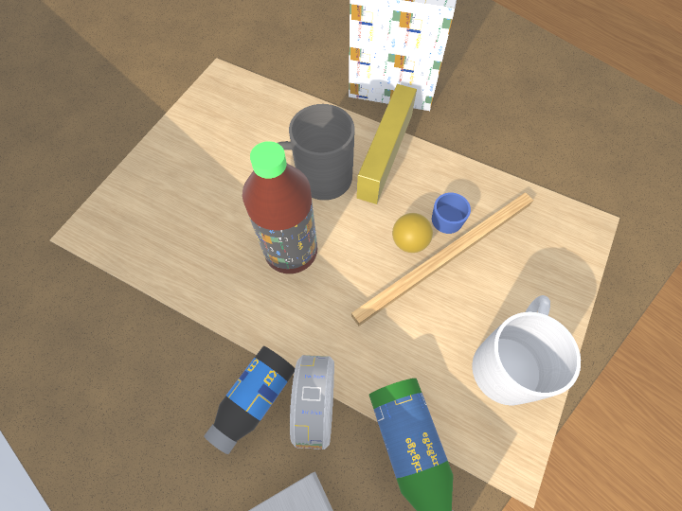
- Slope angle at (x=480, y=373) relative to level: 88 degrees
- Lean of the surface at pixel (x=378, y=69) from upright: 0 degrees
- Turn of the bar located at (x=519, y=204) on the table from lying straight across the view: 36 degrees
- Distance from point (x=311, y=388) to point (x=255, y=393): 7 cm
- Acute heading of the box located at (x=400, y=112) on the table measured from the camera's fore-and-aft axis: 21 degrees
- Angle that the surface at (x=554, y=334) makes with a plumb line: 1 degree
